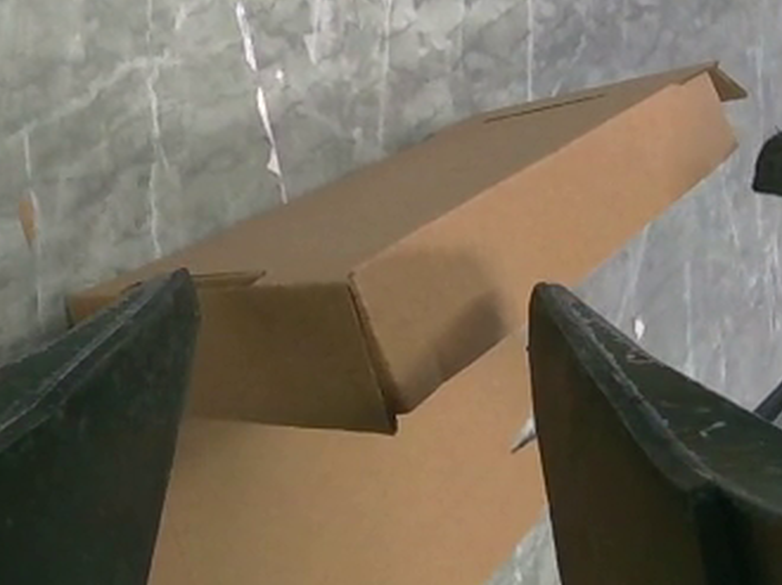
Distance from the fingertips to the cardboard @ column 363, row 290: 1.0 centimetres.
